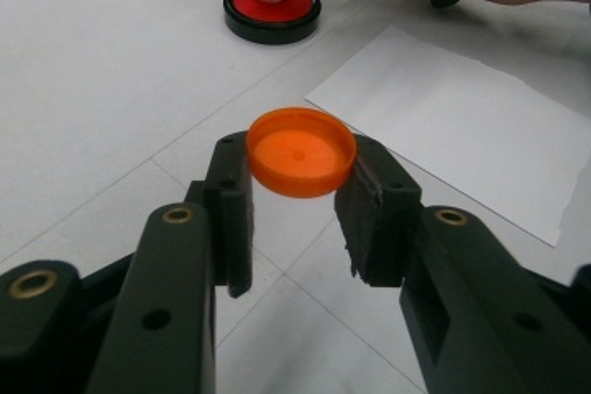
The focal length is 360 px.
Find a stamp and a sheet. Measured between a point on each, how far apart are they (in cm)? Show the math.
Stamp: at (271, 17), depth ≈ 23.8 cm
Sheet: at (465, 140), depth ≈ 20.2 cm
Gap in the image plane ≈ 14.2 cm
Depth gap = 23.8 - 20.2 = 3.6 cm
Total distance = √(gap in the image plane² + depth gap²) = √(14.2² + 3.6²) = 14.6 cm
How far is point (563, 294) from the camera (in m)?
0.067
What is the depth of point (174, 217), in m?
0.078
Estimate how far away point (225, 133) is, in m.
0.197
